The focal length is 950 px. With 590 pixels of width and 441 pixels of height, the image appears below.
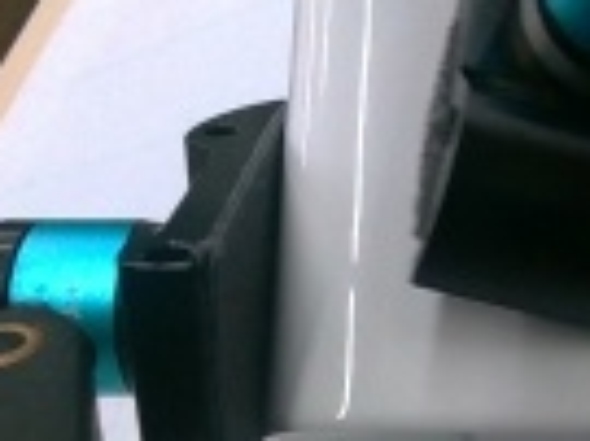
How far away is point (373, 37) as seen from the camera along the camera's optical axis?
9.7 centimetres

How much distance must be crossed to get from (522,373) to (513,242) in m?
0.01

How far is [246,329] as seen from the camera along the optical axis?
3.35 inches

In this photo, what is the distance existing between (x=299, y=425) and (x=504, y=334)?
2.0 centimetres

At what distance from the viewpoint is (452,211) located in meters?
0.08

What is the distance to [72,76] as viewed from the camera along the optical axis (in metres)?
0.53

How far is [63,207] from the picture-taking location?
0.44m

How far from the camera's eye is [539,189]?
0.08 meters

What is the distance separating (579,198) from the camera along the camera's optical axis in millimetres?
76

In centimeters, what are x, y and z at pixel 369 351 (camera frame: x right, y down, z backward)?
(0.7, 1.2, -8.7)

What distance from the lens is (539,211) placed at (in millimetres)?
77

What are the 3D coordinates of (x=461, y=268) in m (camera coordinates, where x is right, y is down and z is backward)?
(0.014, 0.004, -0.080)

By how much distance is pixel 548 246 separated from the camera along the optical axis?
7.8 centimetres

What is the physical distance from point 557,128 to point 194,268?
0.101 ft

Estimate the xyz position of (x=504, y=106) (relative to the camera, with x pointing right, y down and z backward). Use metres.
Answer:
(0.017, -0.009, -0.075)

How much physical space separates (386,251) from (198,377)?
0.02 metres
